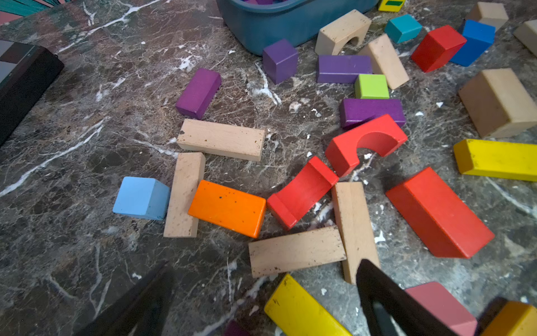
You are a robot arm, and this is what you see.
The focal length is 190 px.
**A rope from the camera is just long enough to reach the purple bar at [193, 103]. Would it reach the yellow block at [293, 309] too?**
Yes

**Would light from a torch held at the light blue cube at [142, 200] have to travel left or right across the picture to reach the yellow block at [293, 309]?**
Right

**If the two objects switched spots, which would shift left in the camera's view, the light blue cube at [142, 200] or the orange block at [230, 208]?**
The orange block

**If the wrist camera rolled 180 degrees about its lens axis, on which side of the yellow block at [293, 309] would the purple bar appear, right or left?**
Right

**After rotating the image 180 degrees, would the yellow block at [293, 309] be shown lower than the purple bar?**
No

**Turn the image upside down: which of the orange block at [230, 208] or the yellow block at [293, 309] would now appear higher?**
The yellow block

